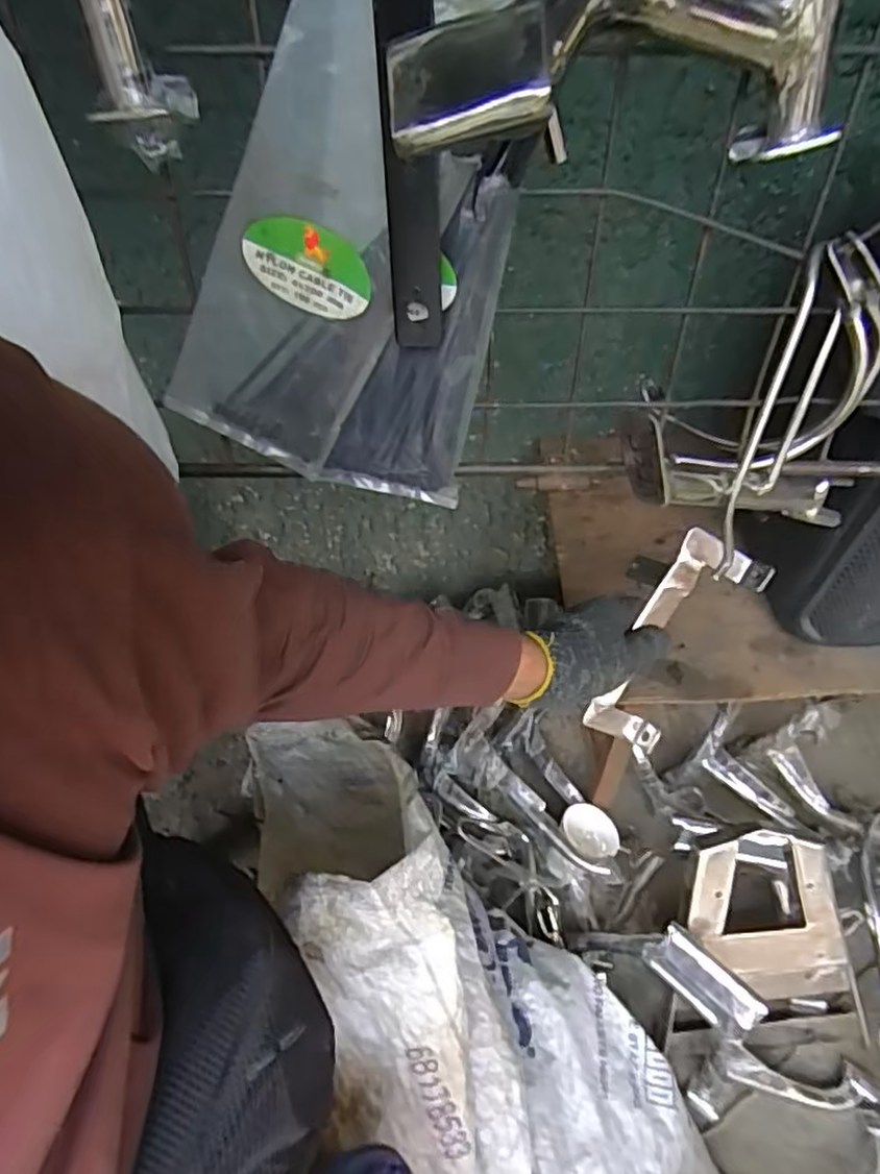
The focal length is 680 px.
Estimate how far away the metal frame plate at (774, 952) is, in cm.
79.7
